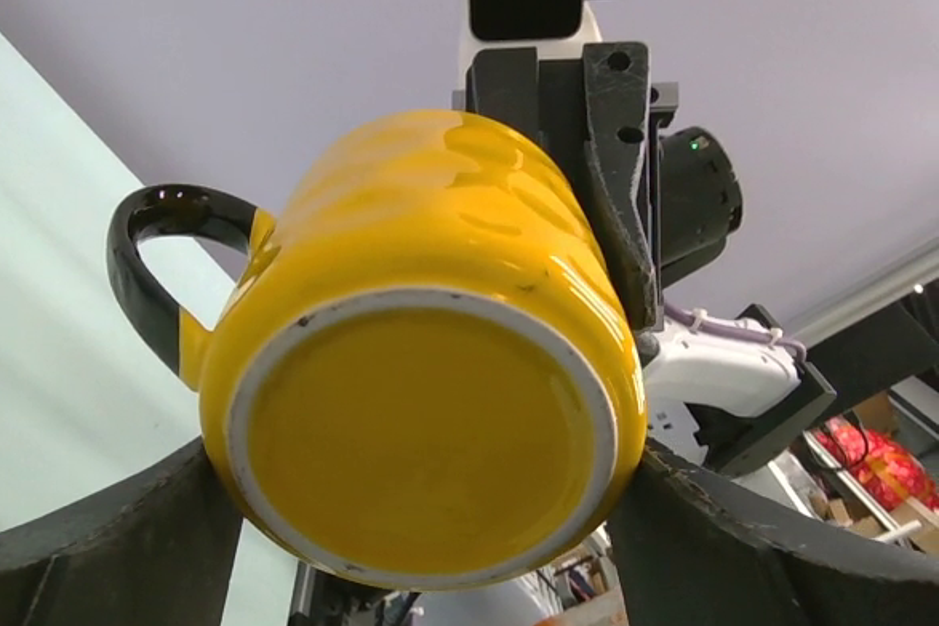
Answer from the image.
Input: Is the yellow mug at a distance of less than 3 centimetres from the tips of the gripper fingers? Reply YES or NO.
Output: NO.
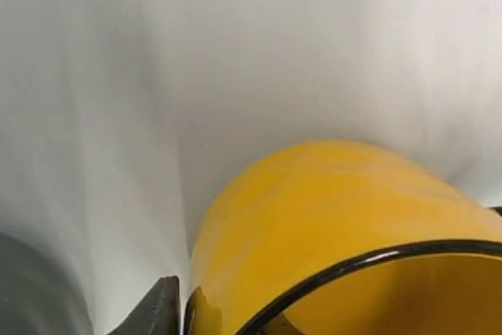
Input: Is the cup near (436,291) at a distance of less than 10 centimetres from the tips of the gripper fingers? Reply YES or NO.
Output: YES.
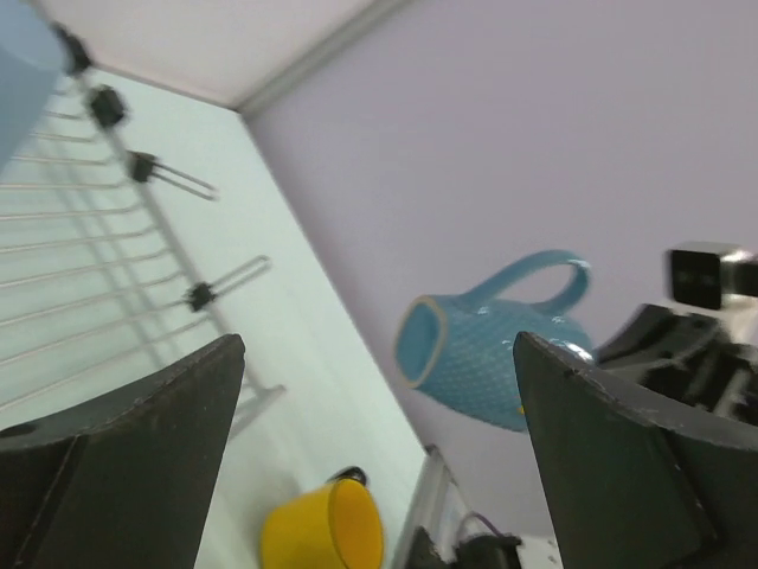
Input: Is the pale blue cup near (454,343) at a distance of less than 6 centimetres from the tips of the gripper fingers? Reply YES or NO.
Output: NO.
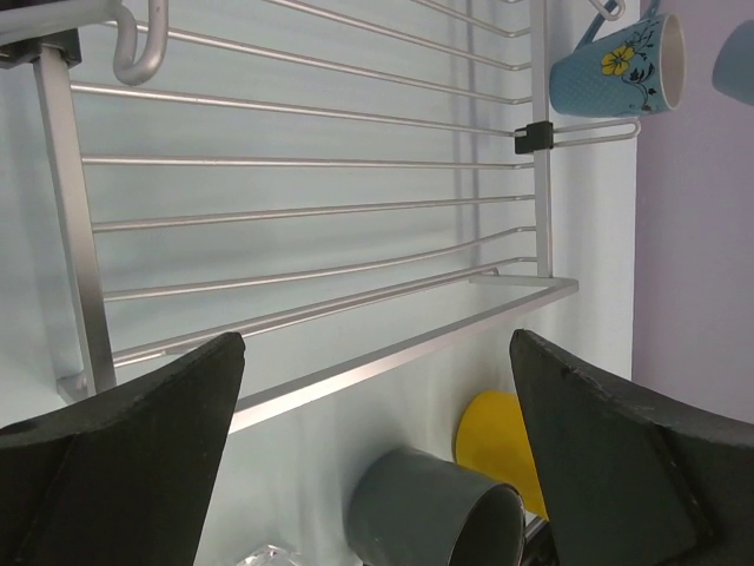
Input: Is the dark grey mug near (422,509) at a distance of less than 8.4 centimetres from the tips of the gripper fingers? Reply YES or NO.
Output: NO.
